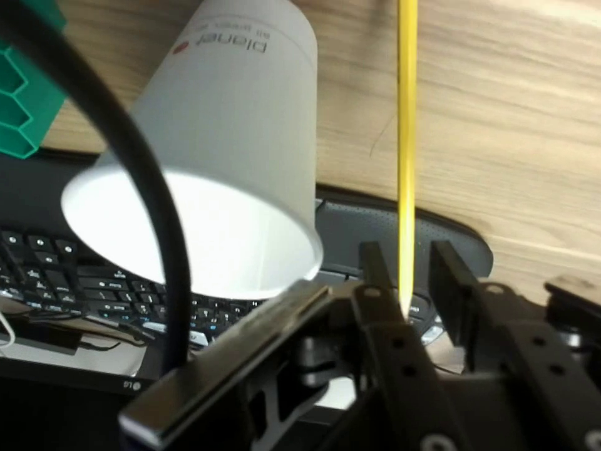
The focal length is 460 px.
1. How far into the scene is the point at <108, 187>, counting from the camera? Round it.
I'd estimate 13 centimeters.
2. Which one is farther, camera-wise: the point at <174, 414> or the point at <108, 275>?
Probably the point at <108, 275>.
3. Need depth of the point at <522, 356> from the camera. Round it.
9 centimeters or so.
